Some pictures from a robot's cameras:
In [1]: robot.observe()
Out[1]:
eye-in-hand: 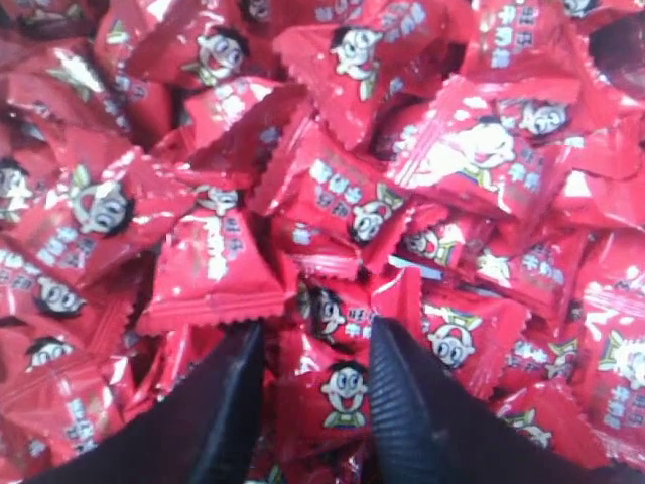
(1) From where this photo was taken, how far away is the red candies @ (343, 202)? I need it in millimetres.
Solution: 116mm.
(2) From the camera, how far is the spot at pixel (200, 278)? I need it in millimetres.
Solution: 111mm.
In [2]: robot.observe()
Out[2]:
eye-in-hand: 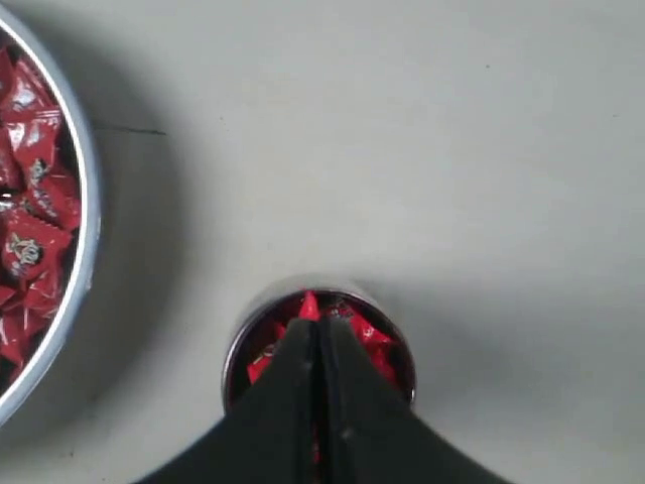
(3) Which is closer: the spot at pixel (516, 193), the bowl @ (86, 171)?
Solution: The bowl @ (86, 171).
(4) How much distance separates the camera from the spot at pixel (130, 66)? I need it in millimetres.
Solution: 255mm.
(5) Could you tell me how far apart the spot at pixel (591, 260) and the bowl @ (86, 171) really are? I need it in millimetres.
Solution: 248mm.
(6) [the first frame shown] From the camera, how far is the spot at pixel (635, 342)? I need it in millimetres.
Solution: 128mm.
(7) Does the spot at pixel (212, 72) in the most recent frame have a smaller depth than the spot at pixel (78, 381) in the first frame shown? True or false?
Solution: False.
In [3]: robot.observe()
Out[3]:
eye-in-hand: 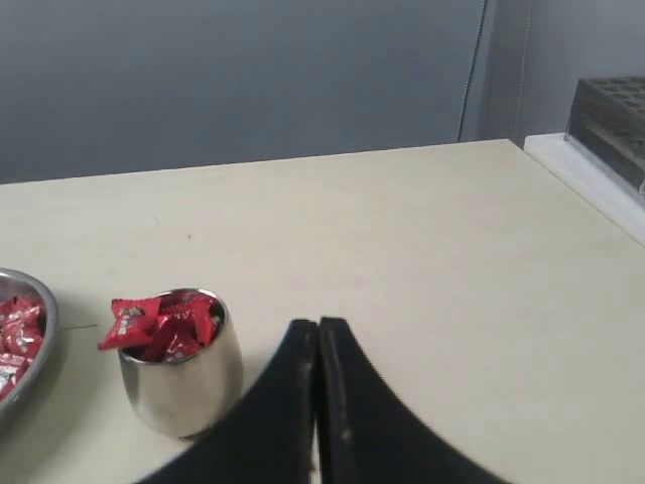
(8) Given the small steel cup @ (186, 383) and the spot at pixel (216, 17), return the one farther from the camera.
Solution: The spot at pixel (216, 17).
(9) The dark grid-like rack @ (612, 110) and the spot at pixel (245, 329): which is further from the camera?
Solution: The dark grid-like rack @ (612, 110).
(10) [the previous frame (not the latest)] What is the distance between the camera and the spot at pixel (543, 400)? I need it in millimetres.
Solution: 253mm.
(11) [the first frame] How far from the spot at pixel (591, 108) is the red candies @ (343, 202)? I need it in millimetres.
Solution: 69mm.
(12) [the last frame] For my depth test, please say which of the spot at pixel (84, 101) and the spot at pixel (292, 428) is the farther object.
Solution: The spot at pixel (84, 101).
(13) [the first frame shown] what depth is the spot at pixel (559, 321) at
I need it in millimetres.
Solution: 139mm.
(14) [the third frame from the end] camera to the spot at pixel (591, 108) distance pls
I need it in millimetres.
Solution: 127mm.
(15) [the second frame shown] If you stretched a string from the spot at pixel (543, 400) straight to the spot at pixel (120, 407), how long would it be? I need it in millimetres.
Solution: 208mm.
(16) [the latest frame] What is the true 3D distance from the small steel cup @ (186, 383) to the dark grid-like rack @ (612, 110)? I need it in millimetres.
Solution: 541mm.
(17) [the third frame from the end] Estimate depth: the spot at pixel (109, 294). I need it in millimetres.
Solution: 126mm.
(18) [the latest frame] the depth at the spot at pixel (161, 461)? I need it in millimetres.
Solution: 312mm.
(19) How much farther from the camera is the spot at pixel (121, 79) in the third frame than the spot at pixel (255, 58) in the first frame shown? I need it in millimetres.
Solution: 682mm.
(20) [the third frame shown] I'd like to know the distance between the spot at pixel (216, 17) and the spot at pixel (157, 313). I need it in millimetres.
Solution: 610mm.
